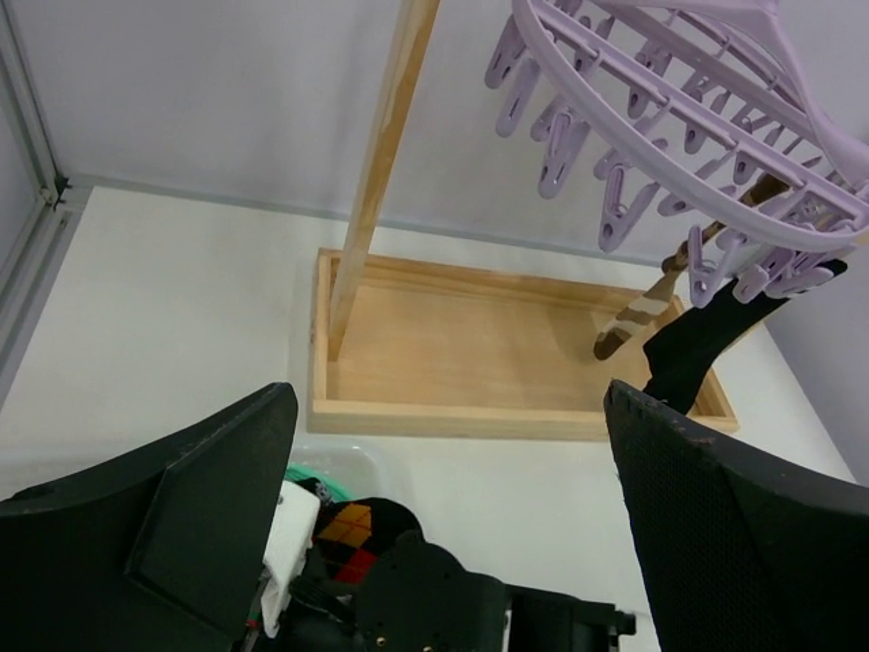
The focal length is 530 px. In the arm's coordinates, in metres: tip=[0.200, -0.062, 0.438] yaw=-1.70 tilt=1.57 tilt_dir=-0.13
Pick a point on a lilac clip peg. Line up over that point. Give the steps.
Lilac clip peg: pixel (619, 220)
Where the gripper would land: (301, 646)
Error right in the picture ≈ 0.152 m
Error up in the picture ≈ 0.220 m
Picture right, in the arm's axes = (cos(yaw), sin(yaw)) = (cos(-1.70), sin(-1.70)) = (-0.129, -0.992)
Picture up, in the arm's axes = (-sin(yaw), cos(yaw)) = (0.992, -0.129)
Move = error right × picture right + error up × picture up = 0.152 × (-0.129, -0.992) + 0.220 × (0.992, -0.129) = (0.199, -0.179) m
Goal = tip + move = (0.200, -0.062) + (0.199, -0.179) = (0.399, -0.241) m
Distance to move = √(0.199² + (-0.179)²) = 0.268 m
Already lined up (within 0.02 m)? 0.268 ≥ 0.02, so no
